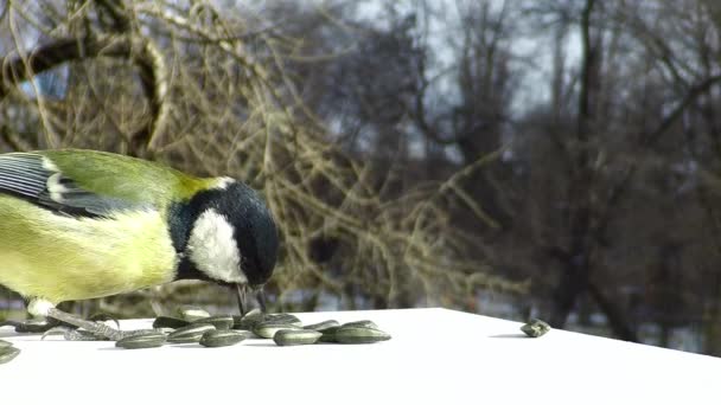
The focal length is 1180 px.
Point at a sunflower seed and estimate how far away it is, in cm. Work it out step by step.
Pixel: (359, 335)
Edges: (336, 334), (389, 335)
Apparent size = sqrt((389 - 336)^2 + (335 - 334)^2) = 53 px
Physical size: about 1.1 cm
Distance from the camera = focal length * physical size / apparent size = 1180 * 1.1 / 53 = 24.5 cm
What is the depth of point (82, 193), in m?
0.266
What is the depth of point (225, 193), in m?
0.258
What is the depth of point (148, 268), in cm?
25.7
